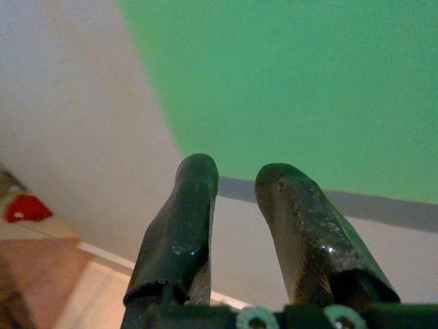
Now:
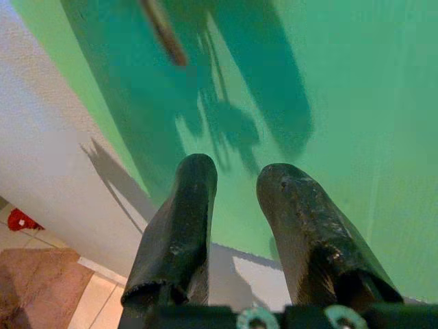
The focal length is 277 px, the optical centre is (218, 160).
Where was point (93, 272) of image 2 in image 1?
[91, 257]
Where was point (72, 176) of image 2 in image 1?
[92, 135]
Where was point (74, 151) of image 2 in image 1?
[100, 106]
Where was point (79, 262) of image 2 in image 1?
[78, 246]
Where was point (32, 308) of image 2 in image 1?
[29, 292]
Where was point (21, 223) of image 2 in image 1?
[19, 215]
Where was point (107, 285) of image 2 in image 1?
[104, 270]
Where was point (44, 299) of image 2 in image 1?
[41, 284]
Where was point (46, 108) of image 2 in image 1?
[83, 64]
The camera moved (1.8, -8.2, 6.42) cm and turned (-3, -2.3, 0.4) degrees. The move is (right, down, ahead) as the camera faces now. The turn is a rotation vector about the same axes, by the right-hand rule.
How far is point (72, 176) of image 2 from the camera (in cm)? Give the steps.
In image 1: (92, 135)
Lens distortion: small
Corrected for the turn = (92, 135) rotated by (3, 2.3, -0.4) degrees = (104, 122)
Shift in y = 122 - 176 = -54 px
Pixels from centre = 122 - 160 = -38 px
Depth = (focal length × move down - pixels from centre × move ahead) / shift = (277 × (-8.2) - (-38) × 6.42) / (-54) = (-2271.4 - (-243.96)) / (-54) = -2027.44 / (-54) = 37.5 cm
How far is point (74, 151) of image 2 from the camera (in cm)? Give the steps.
In image 1: (100, 106)
Lens distortion: small
Corrected for the turn = (100, 106) rotated by (3, 2.3, -0.4) degrees = (111, 93)
Shift in y = 93 - 151 = -58 px
Pixels from centre = 93 - 160 = -67 px
Depth = (focal length × move down - pixels from centre × move ahead) / shift = (277 × (-8.2) - (-67) × 6.42) / (-58) = (-2271.4 - (-430.14)) / (-58) = -1841.26 / (-58) = 31.7 cm
